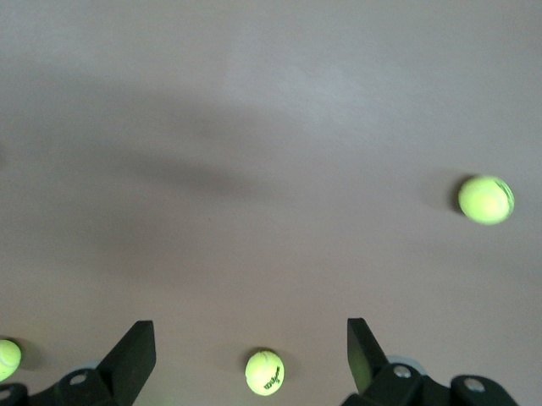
Query: In the gripper's own frame, what is the left/right and up/down move toward the tennis ball at pixel (486,198)?
Result: I'd say 31.1 centimetres right and 3.4 centimetres up.
Query: Suppose you drive the end effector forward by 73 centimetres. Would you still come up short of the tennis ball at pixel (486,198)? Return a boolean.
Result: False
